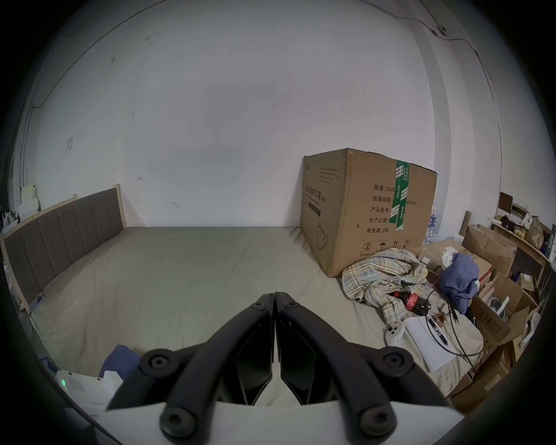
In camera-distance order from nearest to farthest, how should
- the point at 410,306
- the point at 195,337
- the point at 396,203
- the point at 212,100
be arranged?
1. the point at 195,337
2. the point at 410,306
3. the point at 396,203
4. the point at 212,100

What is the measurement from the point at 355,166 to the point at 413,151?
1225 mm

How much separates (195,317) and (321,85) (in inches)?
56.74

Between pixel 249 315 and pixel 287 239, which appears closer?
pixel 249 315

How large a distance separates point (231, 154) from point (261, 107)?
0.377 m

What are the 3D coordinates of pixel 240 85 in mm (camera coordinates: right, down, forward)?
(-256, -922, 837)

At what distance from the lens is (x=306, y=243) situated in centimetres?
92.8

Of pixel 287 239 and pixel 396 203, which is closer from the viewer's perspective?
pixel 396 203

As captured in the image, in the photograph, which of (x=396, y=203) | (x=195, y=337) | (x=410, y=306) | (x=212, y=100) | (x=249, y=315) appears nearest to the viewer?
(x=249, y=315)

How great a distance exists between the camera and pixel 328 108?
933mm

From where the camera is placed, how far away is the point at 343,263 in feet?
2.001

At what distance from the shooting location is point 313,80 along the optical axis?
850 millimetres

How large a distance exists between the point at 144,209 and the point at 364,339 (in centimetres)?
156.2

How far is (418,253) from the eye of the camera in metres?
0.649

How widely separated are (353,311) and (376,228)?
0.321 meters

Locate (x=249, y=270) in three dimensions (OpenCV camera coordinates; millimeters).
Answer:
(-121, 197, 662)

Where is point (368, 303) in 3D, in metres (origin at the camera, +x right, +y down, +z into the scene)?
(0.306, 0.273, 0.459)

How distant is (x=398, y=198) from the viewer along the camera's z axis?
0.535 m

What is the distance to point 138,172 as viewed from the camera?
942 mm

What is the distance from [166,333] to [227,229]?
31.58 inches

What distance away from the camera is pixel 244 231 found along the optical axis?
106.7cm

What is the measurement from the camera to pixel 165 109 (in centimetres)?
82.0

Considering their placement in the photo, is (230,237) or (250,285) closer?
(250,285)
